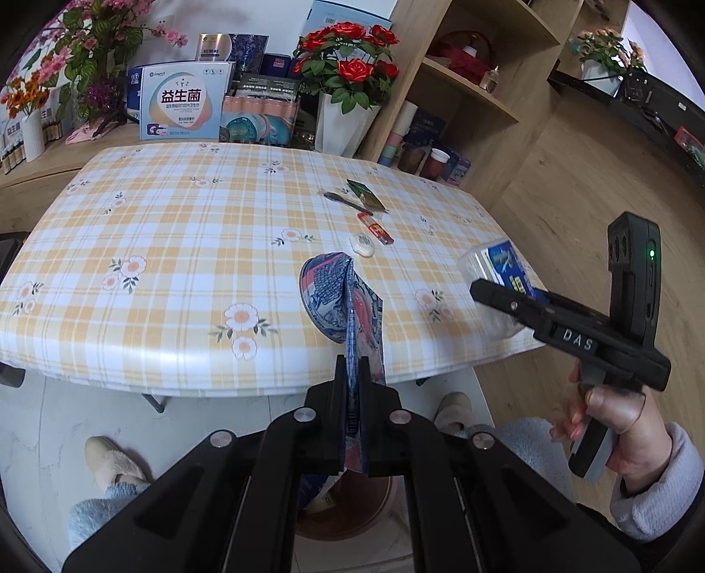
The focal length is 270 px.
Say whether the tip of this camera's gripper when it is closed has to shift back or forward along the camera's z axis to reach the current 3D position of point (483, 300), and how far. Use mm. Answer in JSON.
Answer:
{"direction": "forward", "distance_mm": 54}

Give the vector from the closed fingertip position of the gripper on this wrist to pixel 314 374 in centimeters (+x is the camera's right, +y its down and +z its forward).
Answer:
(-3.9, 5.5, 15.6)

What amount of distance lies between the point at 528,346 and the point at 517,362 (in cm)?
43.2

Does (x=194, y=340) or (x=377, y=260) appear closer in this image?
(x=194, y=340)

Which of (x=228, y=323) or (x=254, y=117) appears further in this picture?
(x=254, y=117)

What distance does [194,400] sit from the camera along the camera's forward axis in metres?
0.615

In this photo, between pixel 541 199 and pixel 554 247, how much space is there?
0.174m

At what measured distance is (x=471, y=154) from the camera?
0.867 m

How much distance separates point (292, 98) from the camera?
2.051 ft

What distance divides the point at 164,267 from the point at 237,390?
184 mm

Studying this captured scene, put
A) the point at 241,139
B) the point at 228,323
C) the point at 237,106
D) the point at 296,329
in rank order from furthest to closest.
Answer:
the point at 241,139, the point at 237,106, the point at 296,329, the point at 228,323

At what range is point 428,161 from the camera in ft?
2.653

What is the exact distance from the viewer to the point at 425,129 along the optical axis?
911 millimetres

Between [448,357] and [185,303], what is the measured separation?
352mm

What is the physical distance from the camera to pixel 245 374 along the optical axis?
25.9 centimetres

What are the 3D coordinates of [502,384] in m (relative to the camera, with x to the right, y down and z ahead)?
(0.564, 0.338, 0.854)

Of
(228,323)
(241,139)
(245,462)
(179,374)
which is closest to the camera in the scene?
(245,462)

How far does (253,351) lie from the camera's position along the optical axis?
268 millimetres

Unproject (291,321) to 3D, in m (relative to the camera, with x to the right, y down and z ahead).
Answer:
(-0.069, 0.033, 0.306)

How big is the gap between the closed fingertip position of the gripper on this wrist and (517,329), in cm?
14.3

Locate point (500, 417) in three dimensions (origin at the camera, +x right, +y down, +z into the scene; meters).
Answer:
(0.568, 0.473, 0.839)

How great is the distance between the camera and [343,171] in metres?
0.615

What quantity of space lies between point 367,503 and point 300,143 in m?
0.952

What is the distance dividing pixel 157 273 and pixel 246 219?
166 mm

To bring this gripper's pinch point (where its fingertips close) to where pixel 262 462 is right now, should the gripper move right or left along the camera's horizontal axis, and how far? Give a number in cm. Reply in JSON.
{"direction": "left", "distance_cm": 2.2}

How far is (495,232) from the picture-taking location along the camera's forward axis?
711mm
